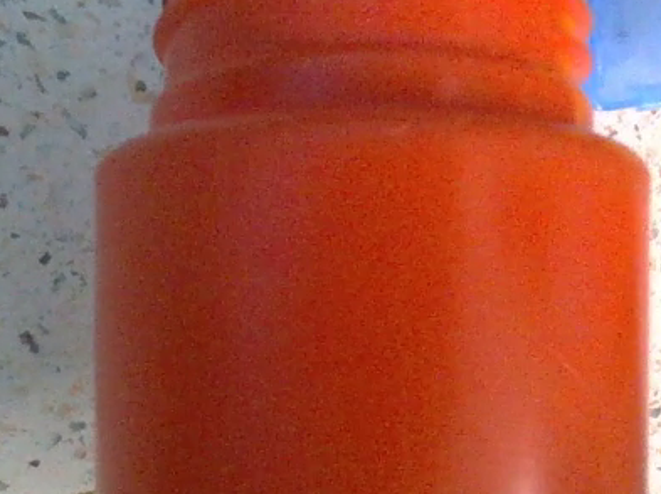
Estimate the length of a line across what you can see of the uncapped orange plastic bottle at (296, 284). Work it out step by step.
Physical span ≈ 5.0 cm
Endpoints: (96, 284), (646, 284)
Span in the image = 646 − 96 = 550 px
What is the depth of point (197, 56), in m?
0.06
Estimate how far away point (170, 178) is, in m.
0.05
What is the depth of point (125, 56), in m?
0.11
